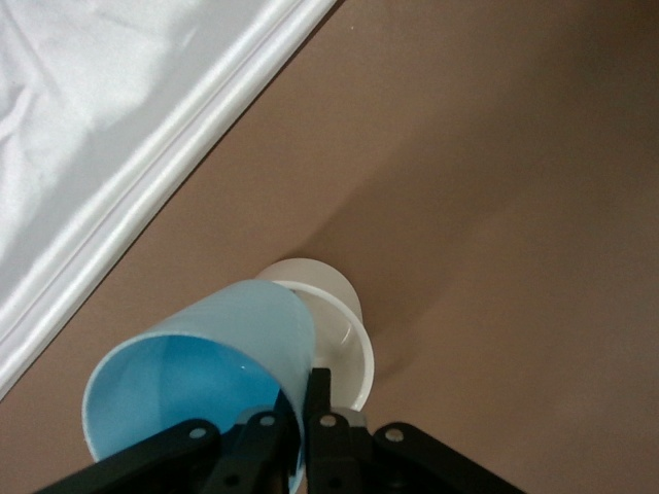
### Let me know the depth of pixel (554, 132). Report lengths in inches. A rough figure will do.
Roughly 11 inches.

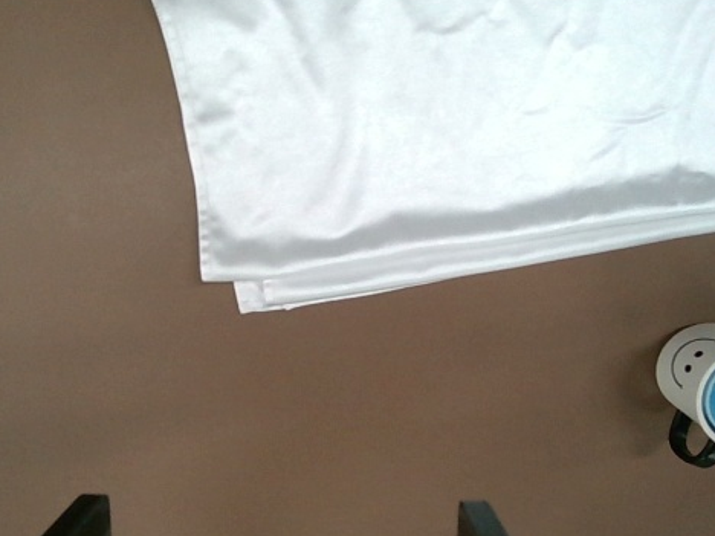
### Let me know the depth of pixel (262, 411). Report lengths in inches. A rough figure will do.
Roughly 23 inches.

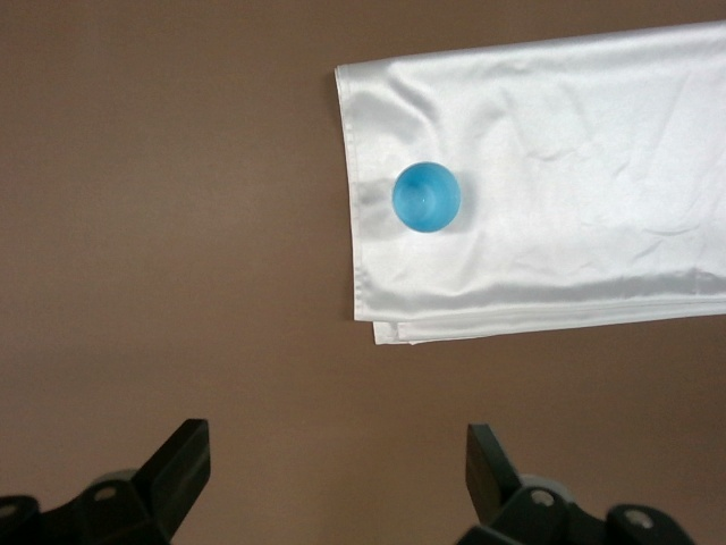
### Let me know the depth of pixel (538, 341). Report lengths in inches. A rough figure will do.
Roughly 23 inches.

